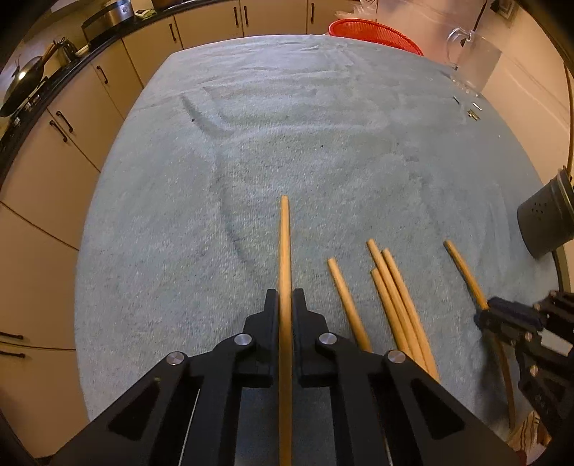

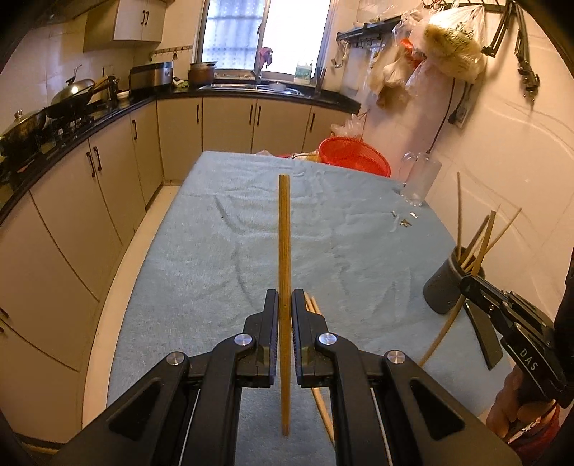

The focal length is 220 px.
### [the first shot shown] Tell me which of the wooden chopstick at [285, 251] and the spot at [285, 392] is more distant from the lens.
the wooden chopstick at [285, 251]

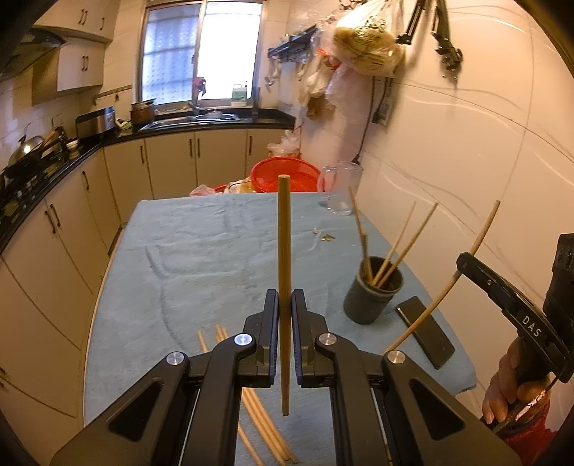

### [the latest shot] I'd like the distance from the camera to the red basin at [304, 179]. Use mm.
approximately 1093 mm

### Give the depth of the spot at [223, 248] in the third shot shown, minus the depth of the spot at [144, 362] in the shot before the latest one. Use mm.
288 mm

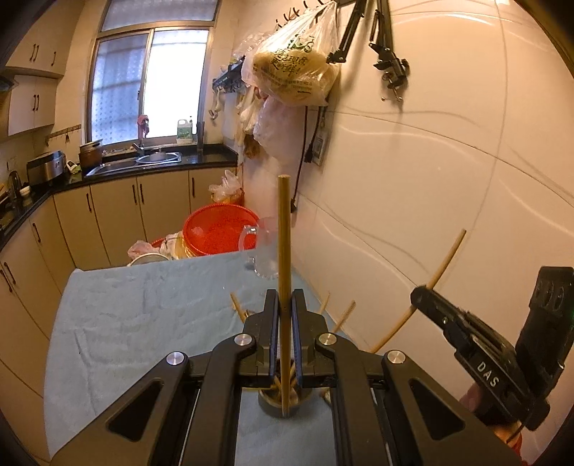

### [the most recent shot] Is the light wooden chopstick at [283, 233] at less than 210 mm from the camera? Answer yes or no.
yes

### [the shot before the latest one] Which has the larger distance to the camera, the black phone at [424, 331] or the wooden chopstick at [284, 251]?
the black phone

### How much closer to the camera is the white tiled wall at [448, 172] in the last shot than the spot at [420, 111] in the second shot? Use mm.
406 mm

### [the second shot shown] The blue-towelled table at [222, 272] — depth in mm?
approximately 304 mm

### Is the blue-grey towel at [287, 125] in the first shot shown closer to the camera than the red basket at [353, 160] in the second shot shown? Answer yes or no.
yes

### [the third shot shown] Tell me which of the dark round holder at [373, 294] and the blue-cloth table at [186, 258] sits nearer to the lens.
the dark round holder

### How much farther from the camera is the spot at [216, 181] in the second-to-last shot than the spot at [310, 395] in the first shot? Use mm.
1460 mm

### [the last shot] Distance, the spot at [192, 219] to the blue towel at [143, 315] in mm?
approximately 572 mm

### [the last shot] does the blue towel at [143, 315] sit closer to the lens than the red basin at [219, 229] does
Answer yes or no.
yes

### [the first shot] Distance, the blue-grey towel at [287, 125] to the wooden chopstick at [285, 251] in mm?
approximately 119 mm

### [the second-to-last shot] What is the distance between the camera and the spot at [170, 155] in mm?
approximately 1321 mm

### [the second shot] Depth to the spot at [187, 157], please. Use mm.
approximately 1480 mm

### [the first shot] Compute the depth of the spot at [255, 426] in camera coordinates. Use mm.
approximately 97 mm

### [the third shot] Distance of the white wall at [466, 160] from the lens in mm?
approximately 382 mm

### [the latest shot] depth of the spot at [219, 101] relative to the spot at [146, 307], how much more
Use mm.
approximately 933 mm

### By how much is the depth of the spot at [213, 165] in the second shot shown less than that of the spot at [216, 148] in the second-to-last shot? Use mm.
887 mm

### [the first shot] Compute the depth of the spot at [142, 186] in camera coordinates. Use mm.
approximately 157 mm

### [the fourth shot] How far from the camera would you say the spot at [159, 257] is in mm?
approximately 834 mm

